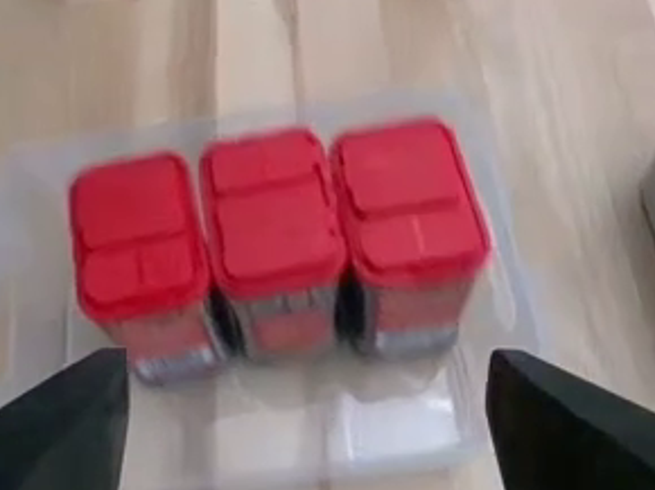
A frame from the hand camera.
Viewed from the camera, which direction does the red-lidded spice block at (418, 235) move if it trades places with the red lid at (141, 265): right or left?
A: left
B: right
-> A
Which edge should a side-to-side scan start from, right or left, if the red lid is meant to come after the red-lidded spice block at (418, 235)?
A: left
B: right
-> B
